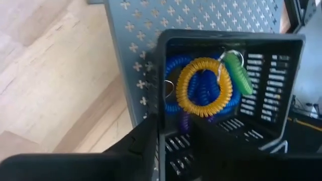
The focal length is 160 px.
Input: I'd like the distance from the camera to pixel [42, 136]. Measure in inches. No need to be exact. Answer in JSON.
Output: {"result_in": 9}
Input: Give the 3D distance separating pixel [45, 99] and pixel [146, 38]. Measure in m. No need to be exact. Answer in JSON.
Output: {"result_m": 0.19}
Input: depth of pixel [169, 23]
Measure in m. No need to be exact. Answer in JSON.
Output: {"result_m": 0.14}
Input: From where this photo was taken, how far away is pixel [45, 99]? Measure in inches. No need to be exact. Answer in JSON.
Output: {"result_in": 9}
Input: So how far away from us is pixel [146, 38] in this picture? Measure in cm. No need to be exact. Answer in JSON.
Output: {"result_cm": 13}
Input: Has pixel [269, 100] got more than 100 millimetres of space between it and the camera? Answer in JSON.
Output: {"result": true}
